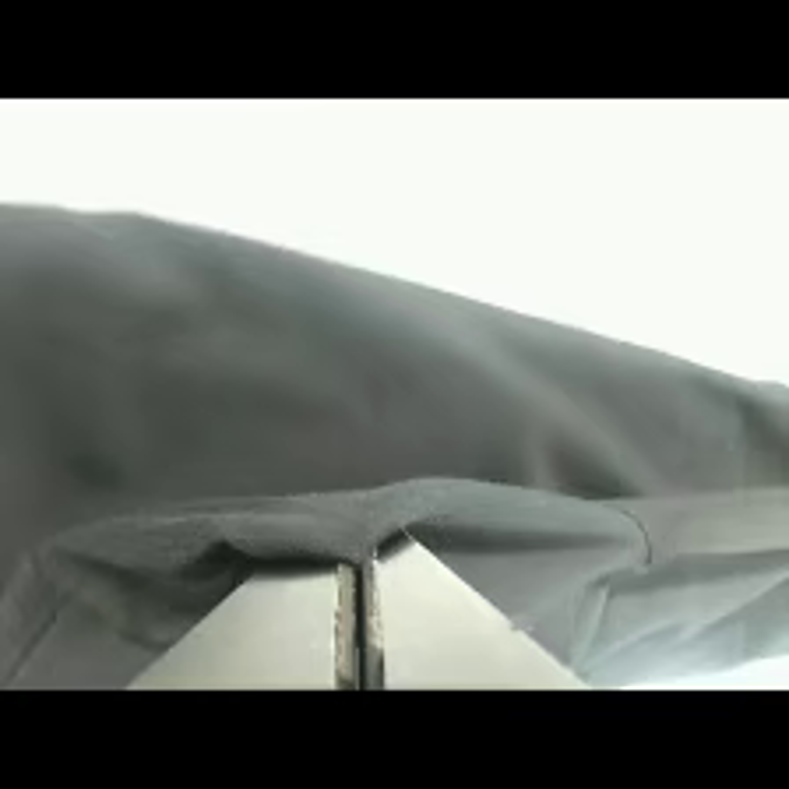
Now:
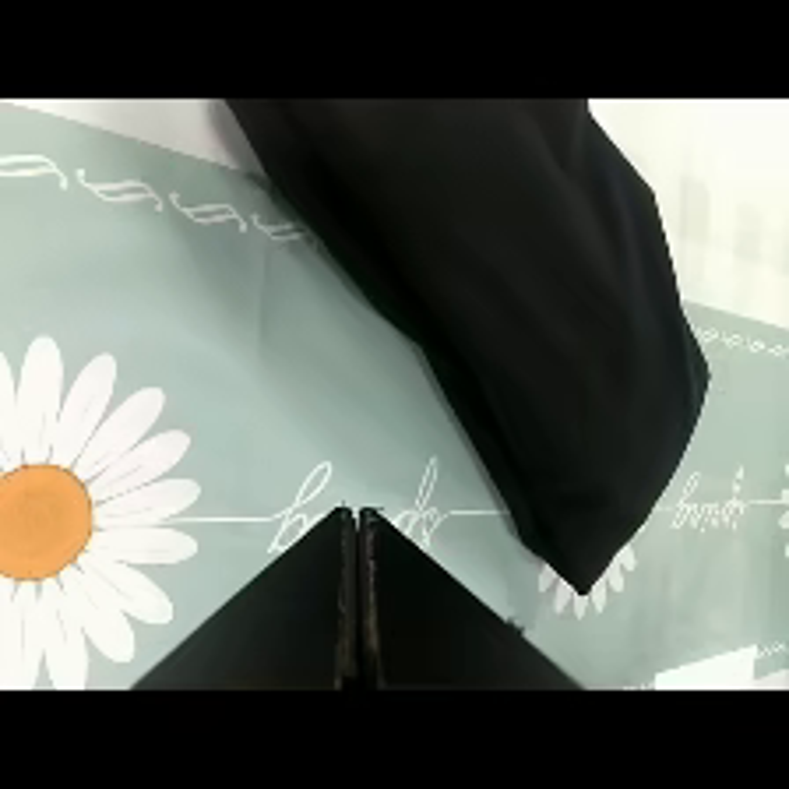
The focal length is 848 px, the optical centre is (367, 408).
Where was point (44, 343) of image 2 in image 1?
out of view
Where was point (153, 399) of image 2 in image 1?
out of view
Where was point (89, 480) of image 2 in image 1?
out of view
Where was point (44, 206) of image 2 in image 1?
out of view
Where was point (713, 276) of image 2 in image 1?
out of view
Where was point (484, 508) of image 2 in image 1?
out of view
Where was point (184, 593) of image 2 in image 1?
out of view
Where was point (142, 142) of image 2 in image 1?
out of view
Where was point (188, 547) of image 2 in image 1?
out of view
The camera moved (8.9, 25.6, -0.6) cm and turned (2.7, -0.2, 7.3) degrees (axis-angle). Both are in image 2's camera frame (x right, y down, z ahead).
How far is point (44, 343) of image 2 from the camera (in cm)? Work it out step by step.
Match in image 1: out of view, so can't triangulate
Estimated depth ≈ 27.7 cm
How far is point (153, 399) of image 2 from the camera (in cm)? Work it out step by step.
Match in image 1: out of view, so can't triangulate
Estimated depth ≈ 30.3 cm
